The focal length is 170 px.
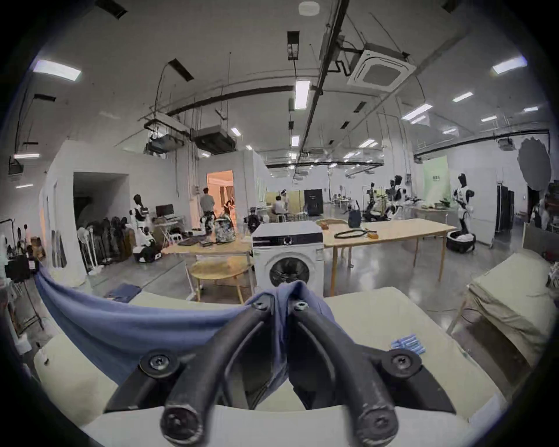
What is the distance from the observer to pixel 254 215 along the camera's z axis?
2716 mm

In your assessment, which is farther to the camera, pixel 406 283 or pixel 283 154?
pixel 283 154

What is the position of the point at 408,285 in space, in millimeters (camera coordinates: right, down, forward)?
(1736, 824, 1684)

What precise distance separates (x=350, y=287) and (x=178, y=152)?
6967mm

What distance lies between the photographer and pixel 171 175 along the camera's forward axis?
5.380 meters

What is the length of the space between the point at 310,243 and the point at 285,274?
36.4 cm

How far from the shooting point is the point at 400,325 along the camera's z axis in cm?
52.4

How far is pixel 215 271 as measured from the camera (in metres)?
1.684

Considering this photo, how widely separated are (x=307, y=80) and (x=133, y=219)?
15.463 feet

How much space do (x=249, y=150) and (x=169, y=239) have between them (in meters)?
4.397

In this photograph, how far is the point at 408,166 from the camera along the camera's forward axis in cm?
491.8

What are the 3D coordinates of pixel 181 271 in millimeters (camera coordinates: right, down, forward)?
(-1808, 894, 2650)

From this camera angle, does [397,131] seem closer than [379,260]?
No

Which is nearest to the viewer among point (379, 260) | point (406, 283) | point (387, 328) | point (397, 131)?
point (387, 328)

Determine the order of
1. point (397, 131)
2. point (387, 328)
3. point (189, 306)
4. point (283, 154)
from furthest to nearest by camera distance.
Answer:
point (283, 154) → point (397, 131) → point (189, 306) → point (387, 328)

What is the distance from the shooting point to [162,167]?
4925 millimetres

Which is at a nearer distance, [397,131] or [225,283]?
[225,283]

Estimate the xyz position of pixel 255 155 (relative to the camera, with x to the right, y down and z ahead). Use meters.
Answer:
(-0.986, -2.834, 6.504)

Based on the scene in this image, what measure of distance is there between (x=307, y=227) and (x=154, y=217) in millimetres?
5367

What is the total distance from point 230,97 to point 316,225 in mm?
3697

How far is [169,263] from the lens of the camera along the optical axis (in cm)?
308.1

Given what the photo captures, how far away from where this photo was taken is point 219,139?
15.946ft

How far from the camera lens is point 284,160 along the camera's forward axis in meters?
8.056
